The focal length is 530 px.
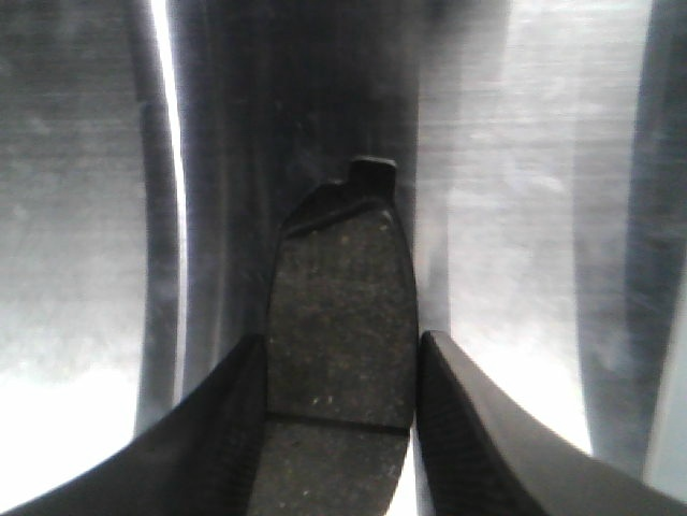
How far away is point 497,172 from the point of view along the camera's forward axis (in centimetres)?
13.1

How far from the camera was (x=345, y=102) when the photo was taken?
0.123m

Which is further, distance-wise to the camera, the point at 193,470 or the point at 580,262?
the point at 580,262

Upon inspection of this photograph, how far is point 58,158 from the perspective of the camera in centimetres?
12.8

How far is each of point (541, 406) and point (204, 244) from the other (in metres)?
0.100

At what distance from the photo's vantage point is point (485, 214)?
0.134 meters

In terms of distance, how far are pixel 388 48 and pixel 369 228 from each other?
43mm

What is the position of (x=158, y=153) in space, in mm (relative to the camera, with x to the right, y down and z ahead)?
(-45, -21, 127)

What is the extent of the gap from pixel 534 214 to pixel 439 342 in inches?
1.79

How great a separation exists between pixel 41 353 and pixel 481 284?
12.0 centimetres

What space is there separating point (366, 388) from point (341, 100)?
0.213 ft

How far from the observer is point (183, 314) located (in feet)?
0.459

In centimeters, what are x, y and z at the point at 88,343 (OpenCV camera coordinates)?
(-6.9, 2.8, 14.3)

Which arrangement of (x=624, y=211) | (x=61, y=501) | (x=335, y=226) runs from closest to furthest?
(x=61, y=501) < (x=335, y=226) < (x=624, y=211)

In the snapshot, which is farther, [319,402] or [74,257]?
[74,257]

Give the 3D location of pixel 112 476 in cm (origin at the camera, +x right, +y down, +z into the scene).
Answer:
(-2.8, 2.8, 6.4)

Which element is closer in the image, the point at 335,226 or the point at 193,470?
the point at 193,470

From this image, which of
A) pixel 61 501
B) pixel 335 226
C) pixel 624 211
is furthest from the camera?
pixel 624 211

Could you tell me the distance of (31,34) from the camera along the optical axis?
4.71 inches

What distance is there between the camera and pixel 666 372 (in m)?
0.140

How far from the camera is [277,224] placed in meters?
0.132

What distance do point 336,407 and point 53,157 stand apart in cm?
9.0

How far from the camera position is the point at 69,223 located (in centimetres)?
13.3
